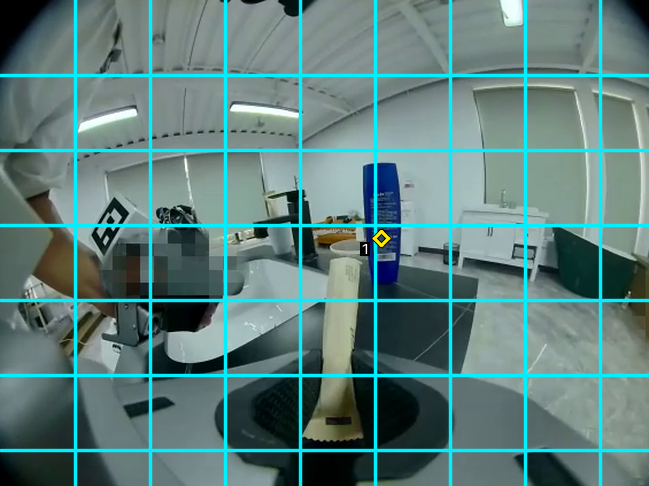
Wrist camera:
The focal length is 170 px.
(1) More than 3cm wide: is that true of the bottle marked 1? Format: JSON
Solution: {"answer": true}
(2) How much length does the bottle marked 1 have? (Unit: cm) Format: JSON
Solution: {"answer_cm": 18.3}
